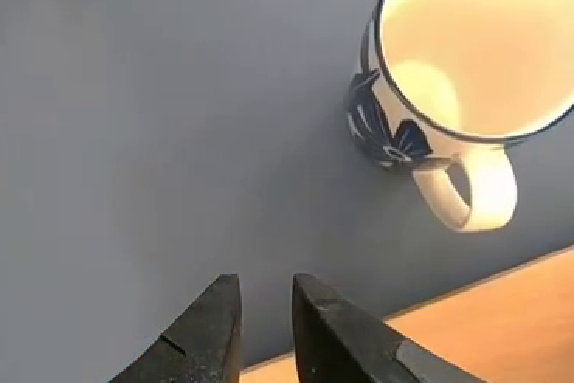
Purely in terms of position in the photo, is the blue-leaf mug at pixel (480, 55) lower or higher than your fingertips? higher
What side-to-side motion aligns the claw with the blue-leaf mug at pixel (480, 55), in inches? 4.3 right
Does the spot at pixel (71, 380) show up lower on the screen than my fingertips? yes
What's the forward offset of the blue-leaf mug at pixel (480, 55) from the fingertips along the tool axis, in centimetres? 15.6
